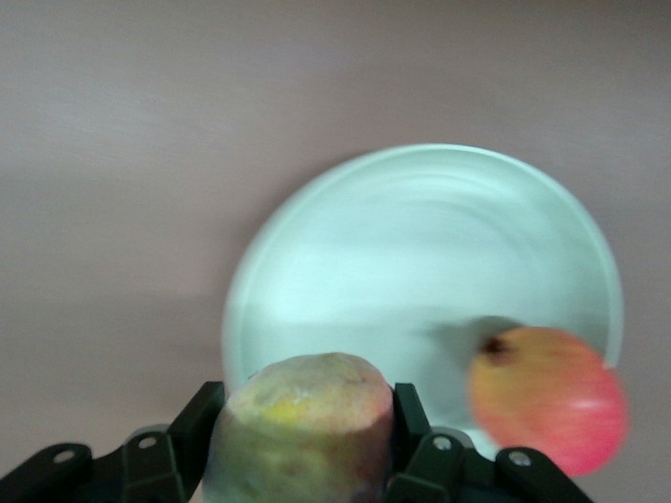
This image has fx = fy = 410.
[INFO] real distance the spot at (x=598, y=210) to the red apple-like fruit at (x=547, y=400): 13 cm
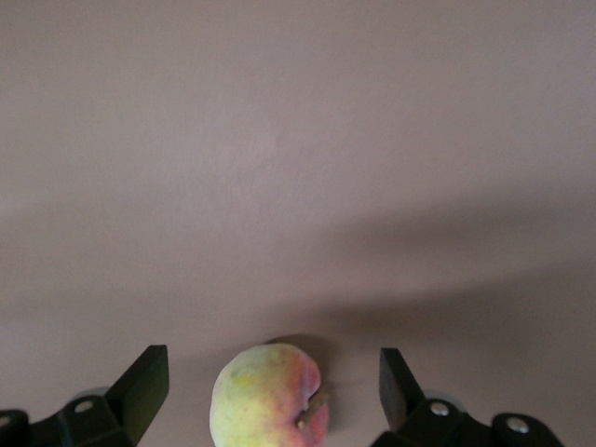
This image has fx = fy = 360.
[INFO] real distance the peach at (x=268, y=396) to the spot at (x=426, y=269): 13 cm
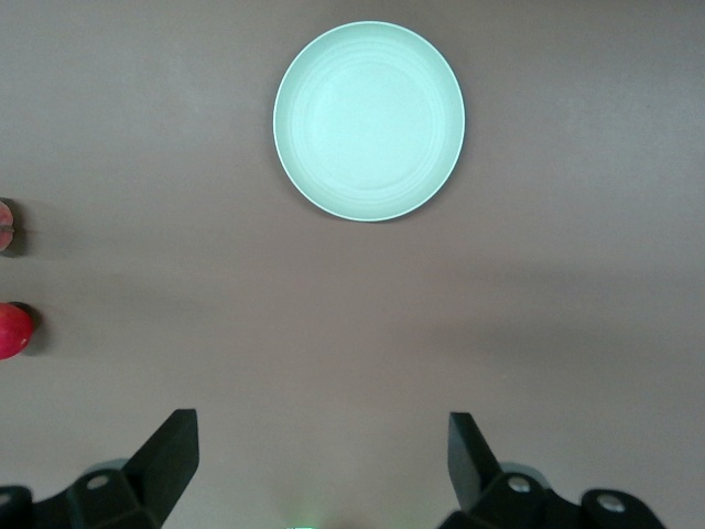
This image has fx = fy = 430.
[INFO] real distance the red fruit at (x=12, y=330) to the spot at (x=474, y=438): 66 cm
